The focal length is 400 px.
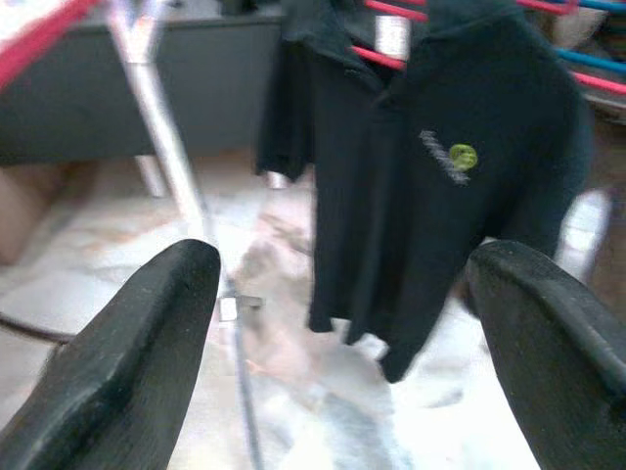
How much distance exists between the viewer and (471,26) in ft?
1.00

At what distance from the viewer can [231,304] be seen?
57.9 centimetres

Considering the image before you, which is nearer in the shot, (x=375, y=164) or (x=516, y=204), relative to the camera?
(x=516, y=204)

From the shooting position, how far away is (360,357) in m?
0.87

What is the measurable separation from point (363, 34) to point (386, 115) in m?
0.08

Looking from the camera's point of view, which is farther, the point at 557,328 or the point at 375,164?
the point at 375,164

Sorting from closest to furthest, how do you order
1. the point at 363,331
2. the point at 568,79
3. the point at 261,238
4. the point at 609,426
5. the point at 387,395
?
the point at 609,426, the point at 568,79, the point at 363,331, the point at 387,395, the point at 261,238

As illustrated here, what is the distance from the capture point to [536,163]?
0.34 meters

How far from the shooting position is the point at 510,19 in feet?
0.98

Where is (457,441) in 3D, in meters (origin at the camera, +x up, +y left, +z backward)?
(-0.413, -0.278, -0.750)

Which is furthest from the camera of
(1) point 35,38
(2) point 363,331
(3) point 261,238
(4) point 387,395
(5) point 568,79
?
(3) point 261,238

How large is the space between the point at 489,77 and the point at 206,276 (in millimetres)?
324

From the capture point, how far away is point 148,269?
0.260 feet

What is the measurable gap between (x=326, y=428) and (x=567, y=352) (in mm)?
802

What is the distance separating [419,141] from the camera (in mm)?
414

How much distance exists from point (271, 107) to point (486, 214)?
305 millimetres

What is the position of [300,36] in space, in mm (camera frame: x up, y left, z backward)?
(206, 15, -419)

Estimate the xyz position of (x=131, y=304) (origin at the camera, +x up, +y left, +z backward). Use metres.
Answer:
(-0.013, 0.032, -0.068)

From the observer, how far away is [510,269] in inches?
3.19

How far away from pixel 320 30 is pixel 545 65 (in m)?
0.21

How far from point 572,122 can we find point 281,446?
0.72 meters

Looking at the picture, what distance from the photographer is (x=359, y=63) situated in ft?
1.30

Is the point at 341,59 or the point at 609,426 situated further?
the point at 341,59
